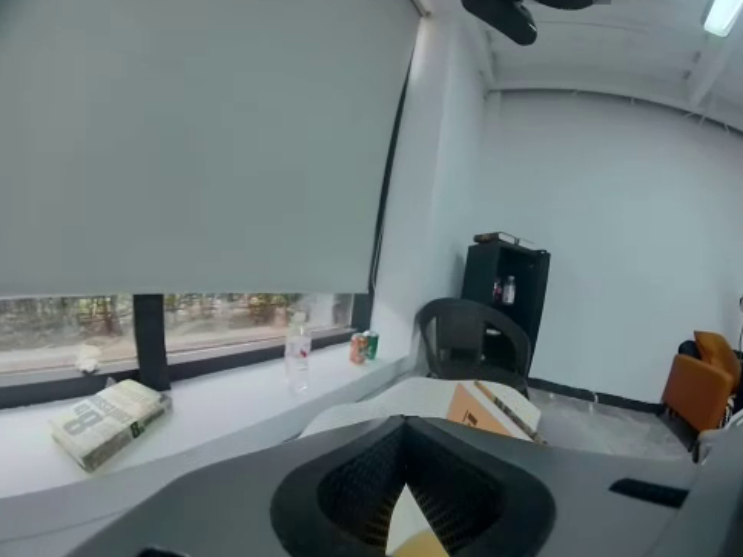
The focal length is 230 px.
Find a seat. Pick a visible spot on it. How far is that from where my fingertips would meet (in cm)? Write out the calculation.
Where the fingertips would meet: at (421, 405), depth ≈ 11.0 cm
Seat: at (455, 327), depth ≈ 117.9 cm
Ahead = object depth - fingertip depth = 117.9 - 11.0 = 106.9 cm
Right of the fingertips ≈ 25.1 cm
Down from the fingertips ≈ 9.3 cm
Straight-line distance = √(ahead² + right² + down²) = √(106.9² + 25.1² + 9.3²) = 110.2 cm
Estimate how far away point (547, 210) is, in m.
1.725
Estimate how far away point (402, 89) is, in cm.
107.1
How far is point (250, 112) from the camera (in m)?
0.479
